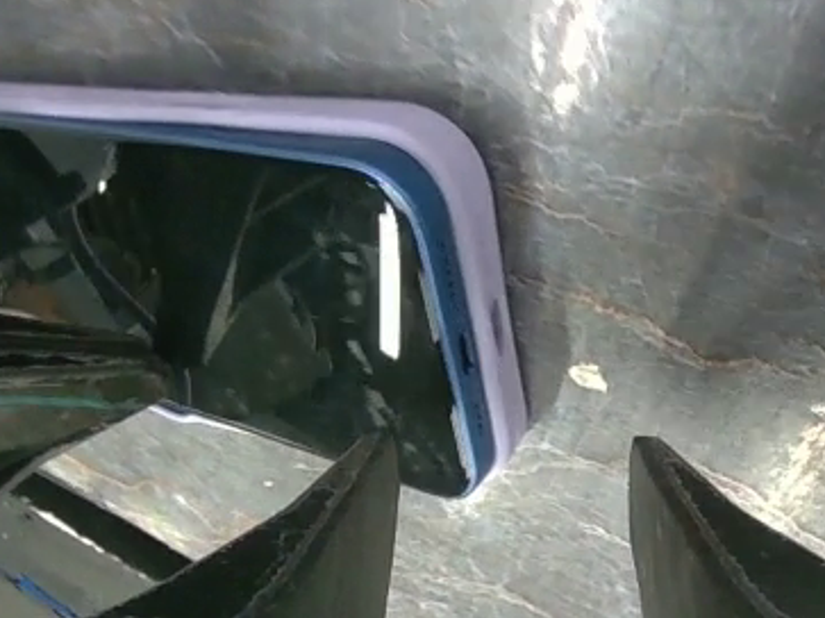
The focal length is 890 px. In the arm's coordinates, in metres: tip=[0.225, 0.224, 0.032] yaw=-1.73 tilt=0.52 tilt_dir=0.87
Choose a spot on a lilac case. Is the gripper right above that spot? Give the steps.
Lilac case: at (421, 132)
Spot straight below the gripper: (565, 385)
Offset right in the image ≈ -0.021 m
Offset up in the image ≈ 0.049 m
Image right, in the arm's axes = (cos(yaw), sin(yaw)) = (cos(-1.73), sin(-1.73)) = (-0.159, -0.987)
Image up, in the arm's axes = (-sin(yaw), cos(yaw)) = (0.987, -0.159)
Move = offset right × image right + offset up × image up = -0.021 × (-0.159, -0.987) + 0.049 × (0.987, -0.159) = (0.052, 0.013) m
New position = tip + move = (0.225, 0.224) + (0.052, 0.013) = (0.277, 0.237) m
Length of the move = √(0.052² + 0.013²) = 0.054 m
Lined up (within 0.02 m)? 0.054 ≥ 0.02, so no
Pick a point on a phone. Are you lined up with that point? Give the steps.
Phone: at (298, 246)
Spot straight below the gripper: (565, 385)
Offset right in the image ≈ -0.041 m
Offset up in the image ≈ 0.030 m
Image right, in the arm's axes = (cos(yaw), sin(yaw)) = (cos(-1.73), sin(-1.73)) = (-0.159, -0.987)
Image up, in the arm's axes = (-sin(yaw), cos(yaw)) = (0.987, -0.159)
Move = offset right × image right + offset up × image up = -0.041 × (-0.159, -0.987) + 0.030 × (0.987, -0.159) = (0.036, 0.036) m
New position = tip + move = (0.225, 0.224) + (0.036, 0.036) = (0.261, 0.260) m
Length of the move = √(0.036² + 0.036²) = 0.051 m
Lined up (within 0.02 m)? 0.051 ≥ 0.02, so no
